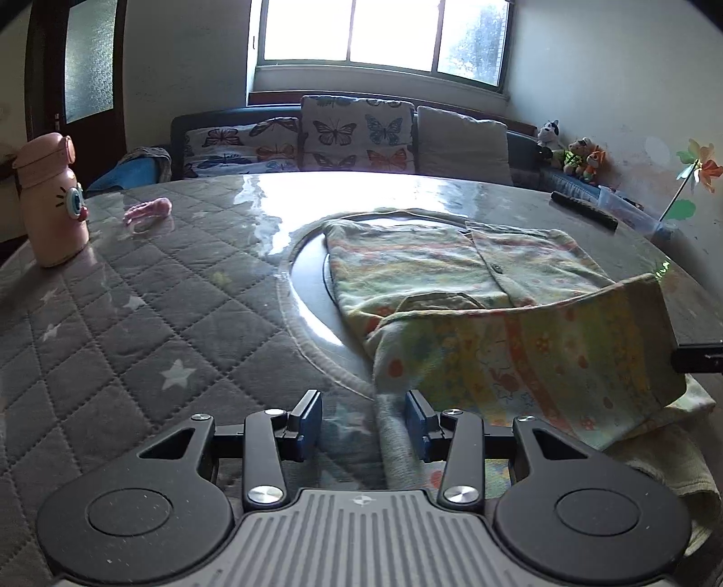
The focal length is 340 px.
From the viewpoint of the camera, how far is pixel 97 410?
144 millimetres

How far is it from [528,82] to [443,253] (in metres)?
2.676

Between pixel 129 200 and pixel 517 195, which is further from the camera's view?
pixel 517 195

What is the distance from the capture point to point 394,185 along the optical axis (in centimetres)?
49.7

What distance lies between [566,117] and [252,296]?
96.48 inches

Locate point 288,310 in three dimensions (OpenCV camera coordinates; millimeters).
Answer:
(-54, -4, 233)

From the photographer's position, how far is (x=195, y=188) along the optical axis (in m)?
0.438

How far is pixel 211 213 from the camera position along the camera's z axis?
361 millimetres

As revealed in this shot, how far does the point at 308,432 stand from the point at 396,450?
5.4 centimetres

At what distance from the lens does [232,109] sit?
1.471m

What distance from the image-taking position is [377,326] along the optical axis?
0.208 m

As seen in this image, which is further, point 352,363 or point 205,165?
point 205,165

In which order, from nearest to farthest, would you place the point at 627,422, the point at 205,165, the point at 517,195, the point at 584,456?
the point at 584,456 < the point at 627,422 < the point at 517,195 < the point at 205,165

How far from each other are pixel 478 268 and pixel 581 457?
26.2 centimetres

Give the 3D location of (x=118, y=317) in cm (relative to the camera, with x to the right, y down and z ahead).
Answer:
(-18.9, 0.0, 20.6)

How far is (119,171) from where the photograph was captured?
0.990 meters

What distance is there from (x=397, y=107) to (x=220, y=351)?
68.73 inches

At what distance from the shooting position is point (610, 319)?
17.8 cm

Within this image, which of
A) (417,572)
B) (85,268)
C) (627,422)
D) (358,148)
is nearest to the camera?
(417,572)

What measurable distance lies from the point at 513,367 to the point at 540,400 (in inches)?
1.02

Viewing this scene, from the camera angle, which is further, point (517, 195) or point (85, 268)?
point (517, 195)

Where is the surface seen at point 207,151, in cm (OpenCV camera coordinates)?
(-77.5, -81.2, 137.0)

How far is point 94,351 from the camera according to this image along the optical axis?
17.6cm
